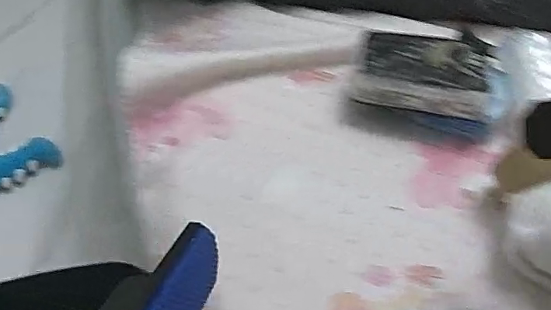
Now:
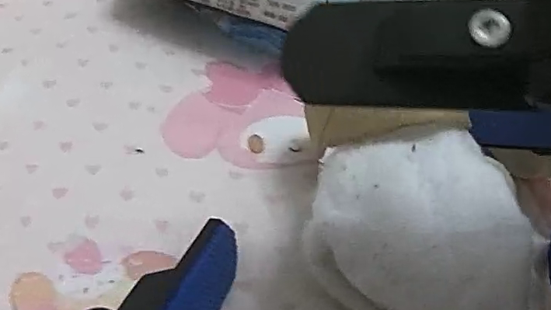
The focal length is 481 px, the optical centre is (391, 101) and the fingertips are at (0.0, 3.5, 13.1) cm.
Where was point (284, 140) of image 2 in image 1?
[482, 189]
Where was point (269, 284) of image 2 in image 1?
[493, 275]
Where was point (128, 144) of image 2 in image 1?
[386, 205]
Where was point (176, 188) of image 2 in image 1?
[427, 227]
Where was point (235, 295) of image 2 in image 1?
[476, 283]
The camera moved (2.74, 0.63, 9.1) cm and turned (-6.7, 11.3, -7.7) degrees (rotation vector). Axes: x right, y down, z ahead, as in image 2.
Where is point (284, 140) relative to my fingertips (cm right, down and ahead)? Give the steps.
Same point in image 1: (482, 189)
Lens distortion: small
Corrected for the turn = (482, 189) rotated by (6.7, -11.3, 7.7) degrees = (377, 136)
Parallax in x = 377 - 284 = 93 px
Pixels from centre = 377 - 391 = -14 px
Depth = (focal length · move right - pixels from centre · move ahead) / parallax = (481 · 2.74 - (-14) · 9.1) / 93 = (1317.94 - (-127.4)) / 93 = 1445.34 / 93 = 15.5 cm
Right of the camera = (x - centre x) · depth / focal length = (284 - 391) · 15.5 / 481 = -3.4 cm
Down from the camera = (y - centre y) · depth / focal length = (140 - 101) · 15.5 / 481 = 1.3 cm
From the fingertips = (right, down, depth) - fingertips = (-3.4, 1.3, 15.5) - (0.0, 3.5, 13.1) = (-3.4, -2.2, 2.4) cm
Between the fingers? no
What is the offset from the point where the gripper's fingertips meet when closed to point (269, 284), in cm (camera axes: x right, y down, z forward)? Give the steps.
Same point in image 1: (493, 275)
Lens distortion: too large to triangulate
Estimated depth ≈ 11.7 cm
Right of the camera ≈ -3.2 cm
Down from the camera ≈ 4.8 cm
From the fingertips = (right, down, depth) - fingertips = (-3.2, 4.8, 11.7) - (0.0, 3.5, 13.1) = (-3.2, 1.3, -1.4) cm
Between the fingers? maybe
